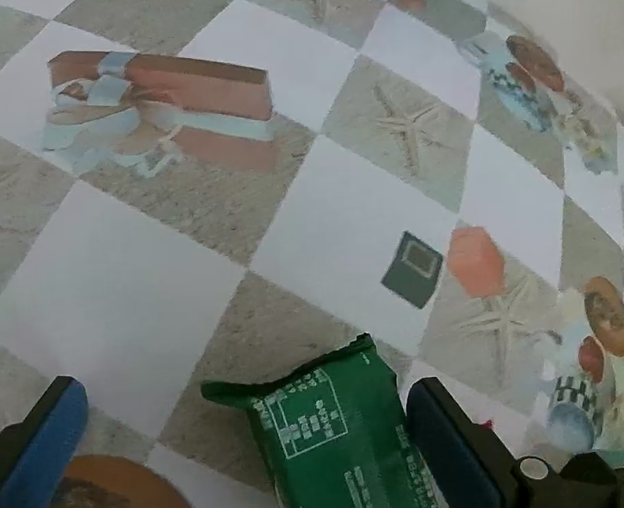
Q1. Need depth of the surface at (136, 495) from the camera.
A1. around 101 millimeters

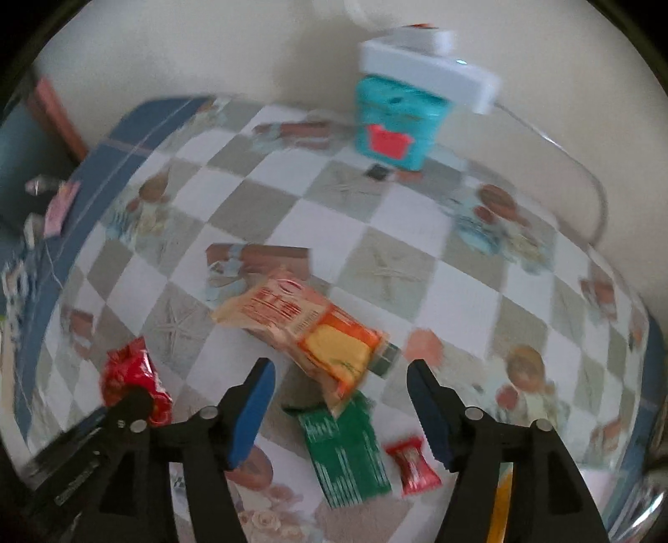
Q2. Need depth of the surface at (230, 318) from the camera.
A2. around 147 millimeters

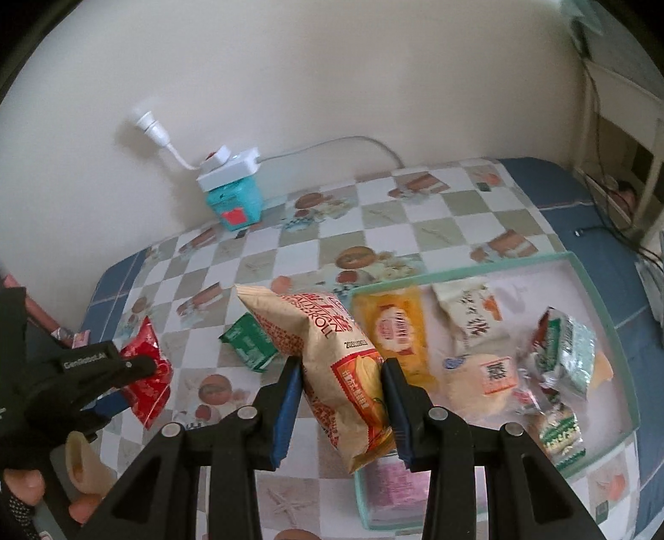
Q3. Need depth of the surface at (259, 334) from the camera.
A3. around 272 millimeters

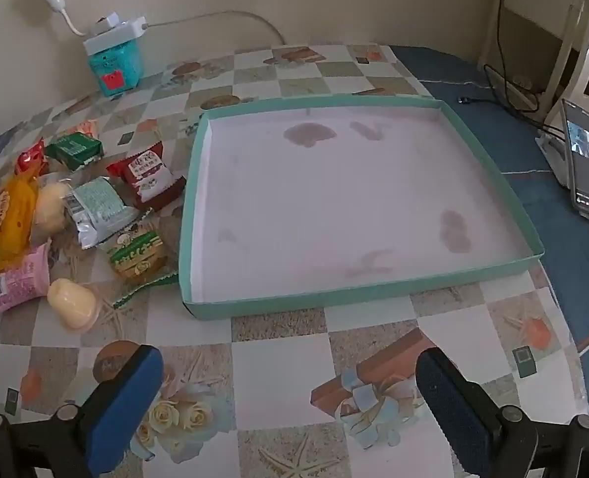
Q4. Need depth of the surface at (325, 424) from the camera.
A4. around 162 millimeters

